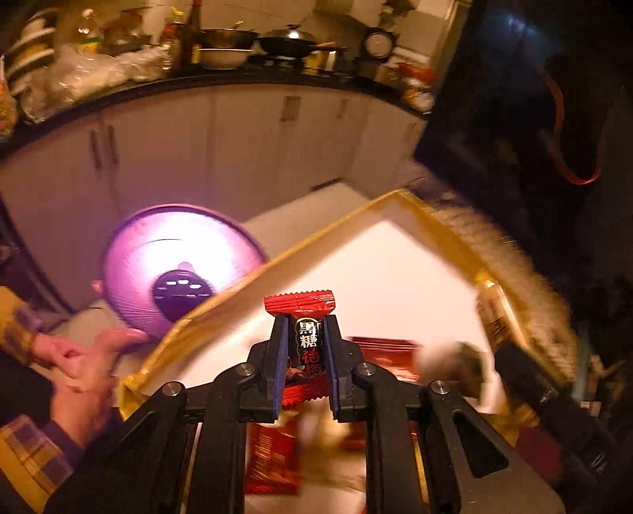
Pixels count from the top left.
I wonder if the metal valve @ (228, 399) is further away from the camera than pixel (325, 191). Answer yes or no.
This image doesn't seem to have a metal valve in it.

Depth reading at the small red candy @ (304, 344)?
108 millimeters.

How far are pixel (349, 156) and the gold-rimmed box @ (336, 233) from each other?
1573 millimeters.

